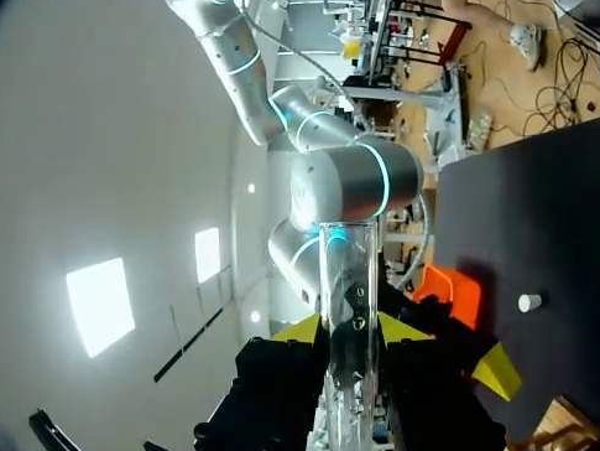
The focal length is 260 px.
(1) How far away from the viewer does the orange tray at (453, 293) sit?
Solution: The orange tray at (453, 293) sits 14.5 inches from the camera.
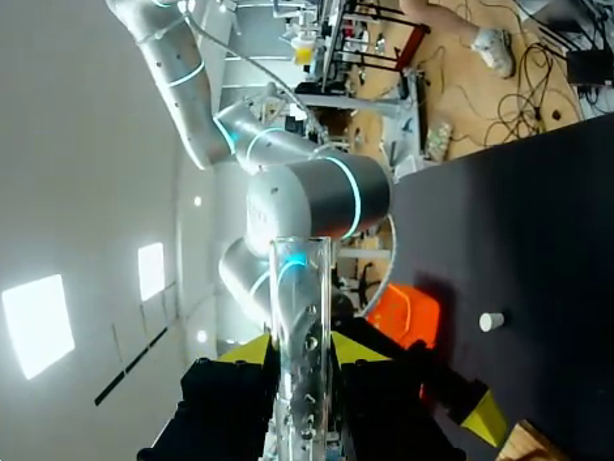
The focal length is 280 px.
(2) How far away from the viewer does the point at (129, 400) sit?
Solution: The point at (129, 400) sits 80.1 inches from the camera.
